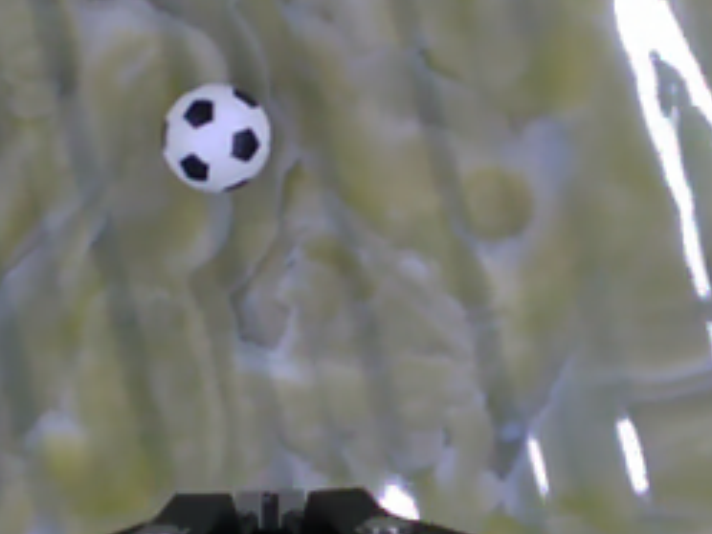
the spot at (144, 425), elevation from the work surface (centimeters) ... 0.0
